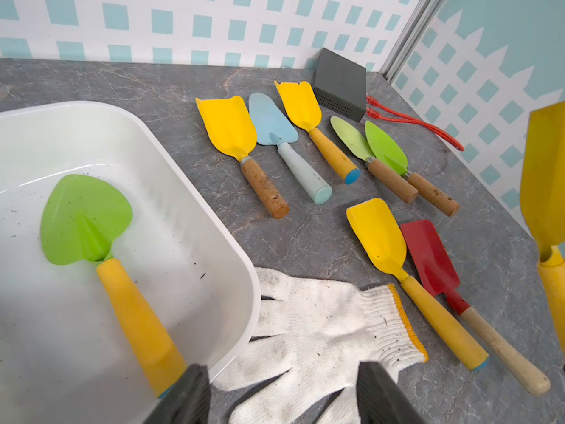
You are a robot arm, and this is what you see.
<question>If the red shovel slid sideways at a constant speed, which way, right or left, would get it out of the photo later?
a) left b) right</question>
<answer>a</answer>
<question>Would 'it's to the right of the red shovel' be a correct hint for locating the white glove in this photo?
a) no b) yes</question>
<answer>a</answer>
